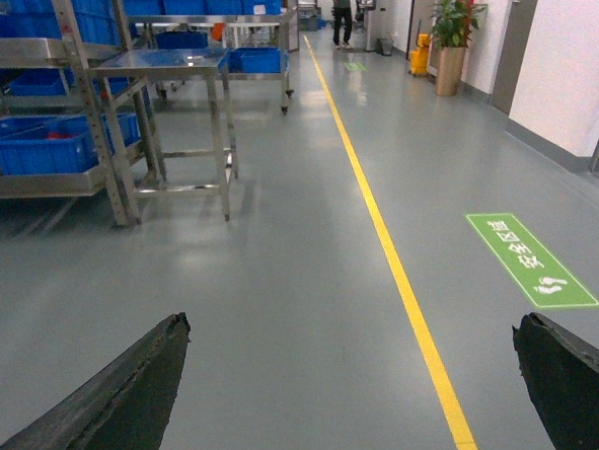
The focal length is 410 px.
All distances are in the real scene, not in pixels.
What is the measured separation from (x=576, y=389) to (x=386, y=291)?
1.626m

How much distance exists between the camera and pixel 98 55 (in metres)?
1.940

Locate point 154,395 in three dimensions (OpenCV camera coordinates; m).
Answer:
(-0.029, 0.035, 0.082)

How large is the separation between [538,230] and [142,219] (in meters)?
2.102

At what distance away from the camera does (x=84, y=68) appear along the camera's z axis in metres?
1.746

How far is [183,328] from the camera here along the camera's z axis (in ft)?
0.321

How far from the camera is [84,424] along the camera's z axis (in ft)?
0.213

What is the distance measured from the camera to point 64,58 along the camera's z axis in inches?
66.83

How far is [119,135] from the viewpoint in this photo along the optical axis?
1951 mm

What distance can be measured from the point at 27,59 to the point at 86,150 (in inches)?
17.26

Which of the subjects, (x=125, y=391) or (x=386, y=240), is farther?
(x=386, y=240)

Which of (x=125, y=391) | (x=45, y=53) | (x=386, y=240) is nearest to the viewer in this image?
(x=125, y=391)

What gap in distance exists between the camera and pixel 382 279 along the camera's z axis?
5.687 ft

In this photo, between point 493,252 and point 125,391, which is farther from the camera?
point 493,252

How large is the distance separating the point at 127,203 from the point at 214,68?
87.4 cm

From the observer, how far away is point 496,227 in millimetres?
2089

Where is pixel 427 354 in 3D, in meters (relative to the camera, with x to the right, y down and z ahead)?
(0.436, 0.443, 1.365)
